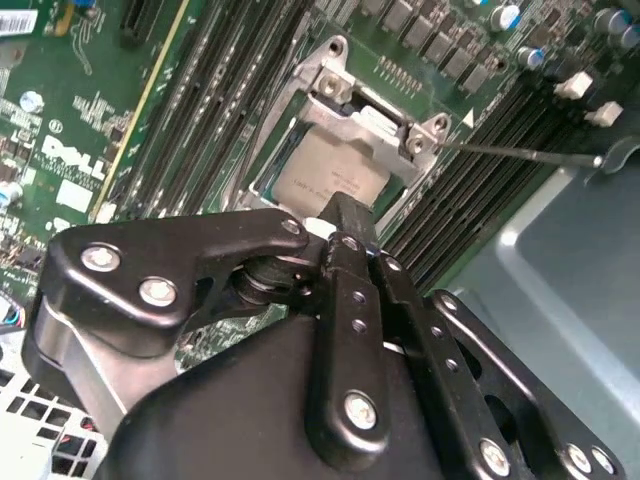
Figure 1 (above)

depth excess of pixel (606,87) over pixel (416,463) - 109 millimetres.
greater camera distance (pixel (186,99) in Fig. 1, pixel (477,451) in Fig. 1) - Pixel (186,99) in Fig. 1.
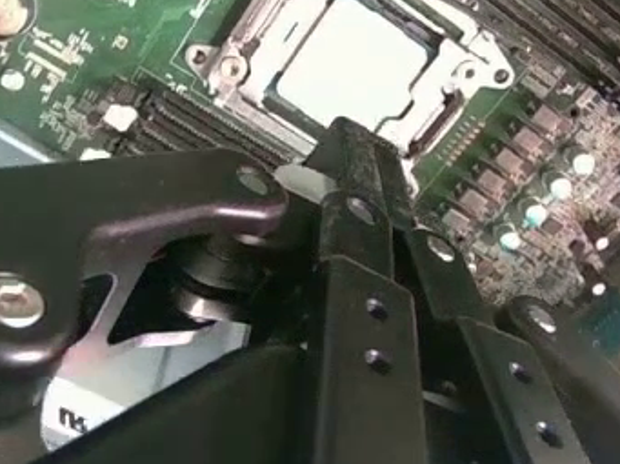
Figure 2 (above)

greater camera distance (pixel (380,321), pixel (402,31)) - Pixel (402,31).
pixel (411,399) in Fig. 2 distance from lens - 80 millimetres.
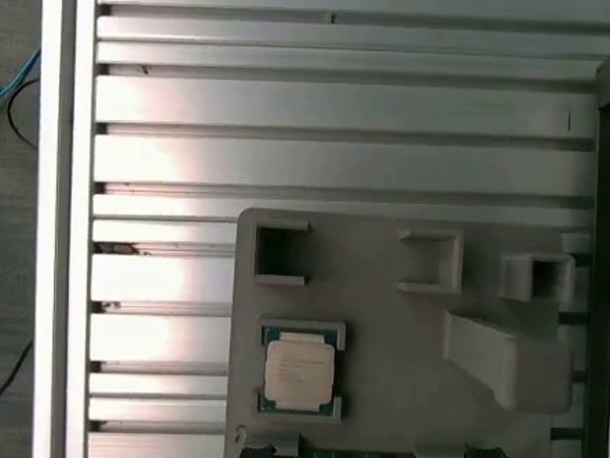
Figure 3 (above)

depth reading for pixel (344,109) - 367 millimetres.
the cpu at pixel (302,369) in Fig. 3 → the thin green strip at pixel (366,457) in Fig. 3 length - 72 millimetres.
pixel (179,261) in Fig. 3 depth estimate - 366 millimetres.
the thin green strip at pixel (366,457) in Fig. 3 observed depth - 340 millimetres.
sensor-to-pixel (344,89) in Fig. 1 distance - 163 millimetres.
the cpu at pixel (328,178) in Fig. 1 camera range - 179 millimetres.
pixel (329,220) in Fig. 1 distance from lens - 151 millimetres.
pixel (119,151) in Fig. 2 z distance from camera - 274 millimetres.
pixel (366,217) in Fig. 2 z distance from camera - 123 millimetres.
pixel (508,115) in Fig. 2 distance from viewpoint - 272 millimetres.
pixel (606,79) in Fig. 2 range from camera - 258 millimetres.
